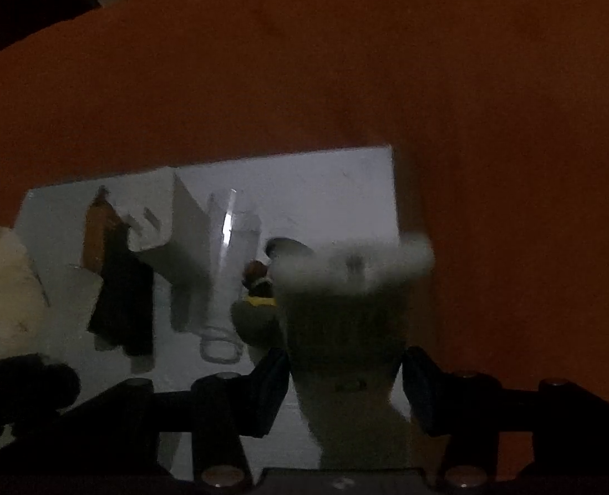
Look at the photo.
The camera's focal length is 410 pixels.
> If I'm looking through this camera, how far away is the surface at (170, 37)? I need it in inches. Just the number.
18.4
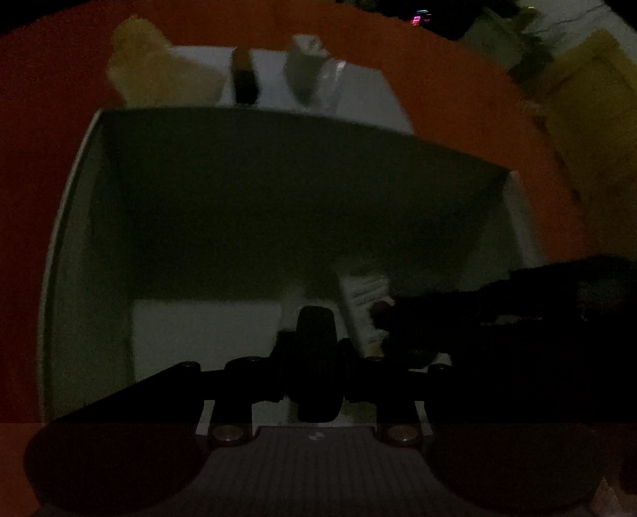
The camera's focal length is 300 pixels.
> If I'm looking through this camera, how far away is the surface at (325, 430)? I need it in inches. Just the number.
2.4
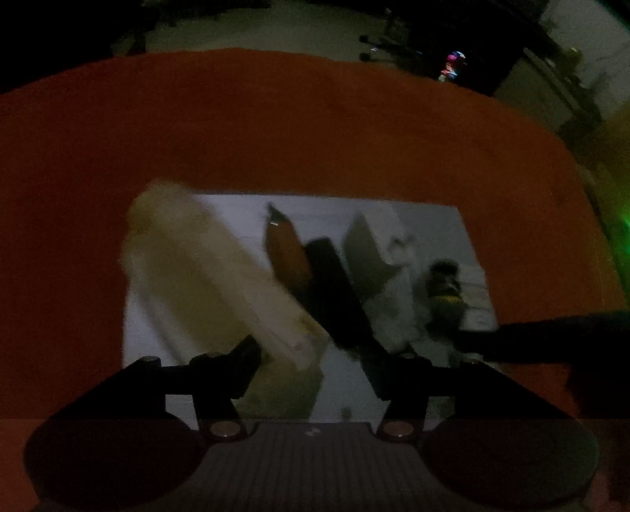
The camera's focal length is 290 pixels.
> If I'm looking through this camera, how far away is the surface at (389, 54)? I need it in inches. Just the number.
59.1
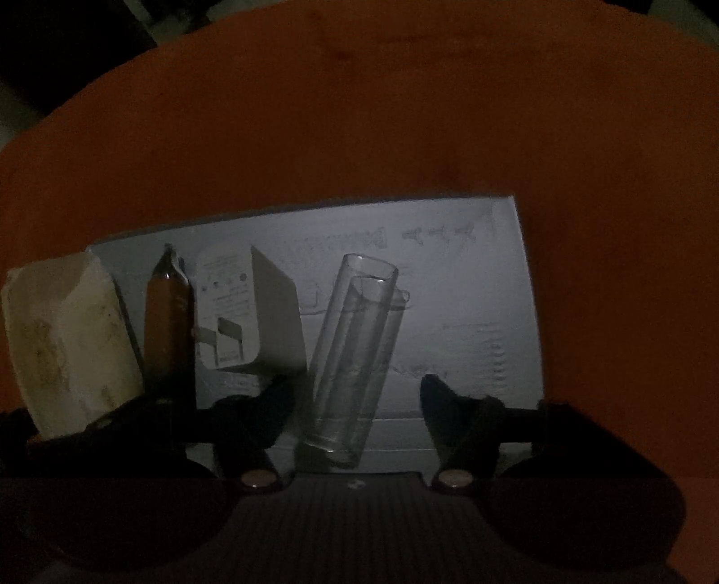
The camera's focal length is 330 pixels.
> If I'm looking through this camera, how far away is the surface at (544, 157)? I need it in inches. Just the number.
7.7
